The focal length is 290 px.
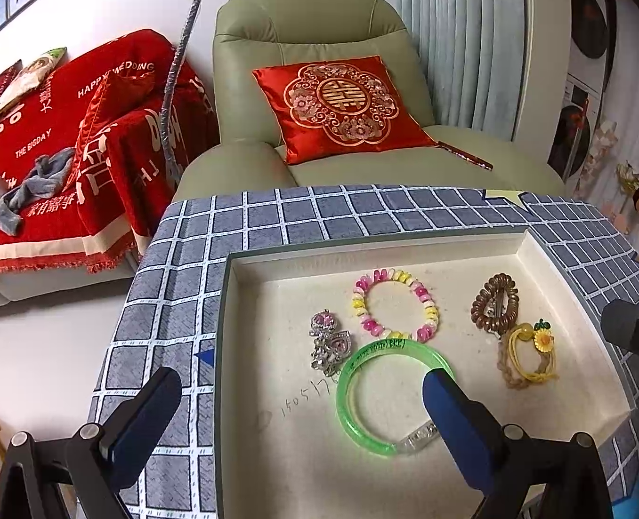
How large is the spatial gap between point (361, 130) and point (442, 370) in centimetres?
69.6

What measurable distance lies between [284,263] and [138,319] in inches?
5.22

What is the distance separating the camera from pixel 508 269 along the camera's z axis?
24.6 centimetres

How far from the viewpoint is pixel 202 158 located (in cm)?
58.4

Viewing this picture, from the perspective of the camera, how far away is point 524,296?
0.22m

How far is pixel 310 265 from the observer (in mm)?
231

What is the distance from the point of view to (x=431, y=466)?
0.413 feet

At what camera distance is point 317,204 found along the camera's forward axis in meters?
0.33

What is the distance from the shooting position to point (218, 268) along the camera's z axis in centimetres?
25.3

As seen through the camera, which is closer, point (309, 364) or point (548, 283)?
point (309, 364)

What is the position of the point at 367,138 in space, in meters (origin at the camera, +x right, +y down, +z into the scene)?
(0.124, -0.308, 0.688)

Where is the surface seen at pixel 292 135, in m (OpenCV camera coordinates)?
(-0.064, -0.314, 0.687)

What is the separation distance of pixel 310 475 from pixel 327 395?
0.05 meters

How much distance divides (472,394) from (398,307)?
0.09 meters

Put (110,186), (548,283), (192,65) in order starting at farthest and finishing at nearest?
(192,65), (110,186), (548,283)

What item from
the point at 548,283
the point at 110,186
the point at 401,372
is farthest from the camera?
the point at 110,186

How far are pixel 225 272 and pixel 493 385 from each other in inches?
8.10

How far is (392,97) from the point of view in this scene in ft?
2.42

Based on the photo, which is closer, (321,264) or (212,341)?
(212,341)

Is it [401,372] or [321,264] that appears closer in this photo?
[401,372]

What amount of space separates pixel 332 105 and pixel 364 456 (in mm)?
754

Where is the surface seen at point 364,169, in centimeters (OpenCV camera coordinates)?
(10.1, -19.9, 61.6)

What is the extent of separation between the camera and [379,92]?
72.2cm
